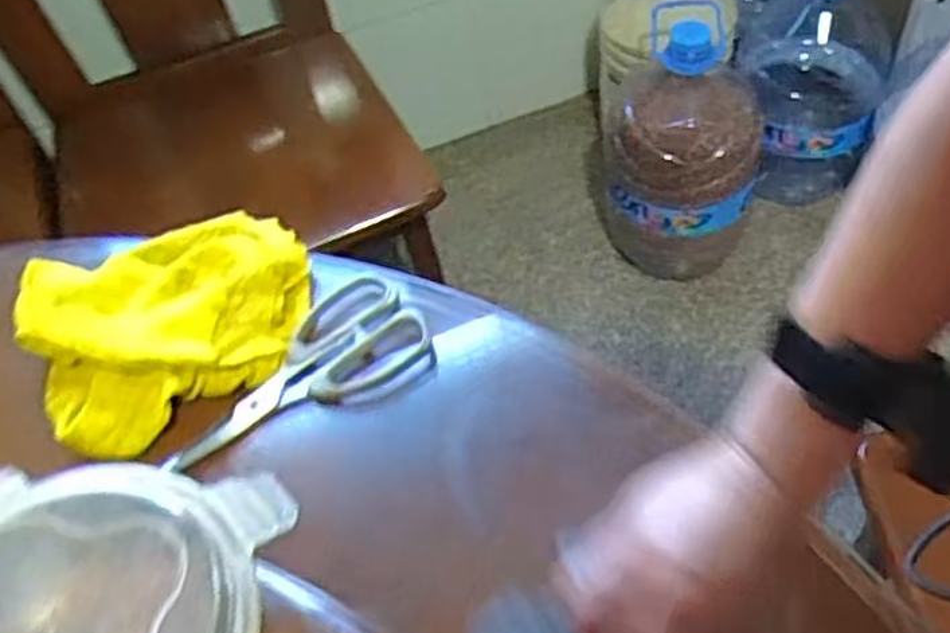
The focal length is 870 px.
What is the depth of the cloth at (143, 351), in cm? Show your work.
Endpoints: (14, 341), (309, 272)
Physical size ≈ 19.6 cm
Size in pixels = √((309 − 14)² + (341 − 272)²) = 303 px
Depth = focal length × physical size / size in pixels = 870 × 19.6 / 303 = 56.3 cm
